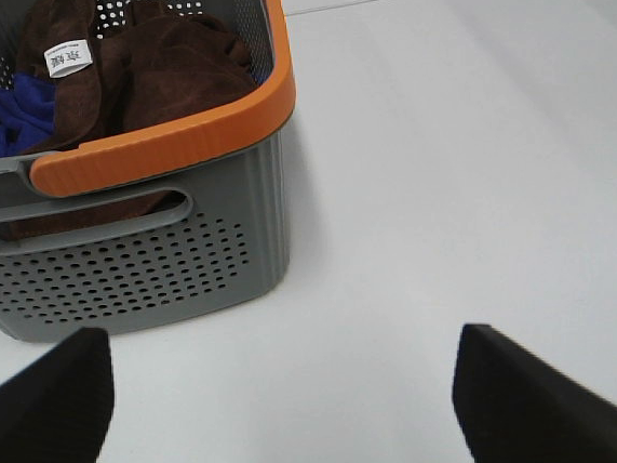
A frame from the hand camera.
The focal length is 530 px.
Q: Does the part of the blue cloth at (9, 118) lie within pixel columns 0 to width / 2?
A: yes
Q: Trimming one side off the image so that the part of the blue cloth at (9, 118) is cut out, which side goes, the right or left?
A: left
